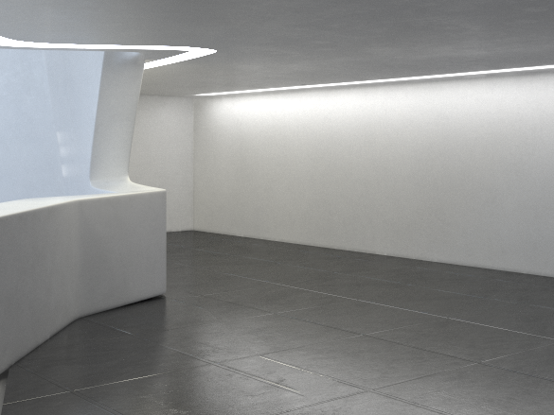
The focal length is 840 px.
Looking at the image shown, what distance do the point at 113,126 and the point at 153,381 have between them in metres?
6.93

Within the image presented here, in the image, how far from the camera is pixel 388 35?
10.9 meters

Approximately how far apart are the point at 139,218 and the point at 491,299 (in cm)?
571

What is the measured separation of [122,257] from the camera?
1264 centimetres

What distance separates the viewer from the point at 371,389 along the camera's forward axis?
8550 mm

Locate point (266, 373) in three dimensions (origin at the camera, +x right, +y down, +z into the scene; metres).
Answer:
(-0.11, 1.76, 9.06)

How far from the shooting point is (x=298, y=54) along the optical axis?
513 inches

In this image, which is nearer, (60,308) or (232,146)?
(60,308)

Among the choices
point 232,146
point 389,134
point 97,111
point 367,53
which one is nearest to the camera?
point 367,53

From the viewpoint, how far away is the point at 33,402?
7.97 m

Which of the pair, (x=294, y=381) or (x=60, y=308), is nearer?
(x=294, y=381)

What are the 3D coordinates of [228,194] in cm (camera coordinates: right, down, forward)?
(-133, -37, 2307)

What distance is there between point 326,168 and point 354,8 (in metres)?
11.4

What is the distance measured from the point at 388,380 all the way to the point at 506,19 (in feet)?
14.1

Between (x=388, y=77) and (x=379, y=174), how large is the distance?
2.60 metres

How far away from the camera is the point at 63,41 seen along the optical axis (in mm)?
10599

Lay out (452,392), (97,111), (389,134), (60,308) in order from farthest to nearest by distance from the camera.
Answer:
(389,134), (97,111), (60,308), (452,392)

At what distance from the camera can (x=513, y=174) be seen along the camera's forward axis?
54.0ft

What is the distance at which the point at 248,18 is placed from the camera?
375 inches

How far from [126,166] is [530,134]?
766 centimetres

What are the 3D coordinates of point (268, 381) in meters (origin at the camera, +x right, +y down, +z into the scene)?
(-0.09, 1.78, 8.77)

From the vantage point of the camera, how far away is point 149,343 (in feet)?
34.0

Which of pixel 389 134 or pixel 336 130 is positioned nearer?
pixel 389 134
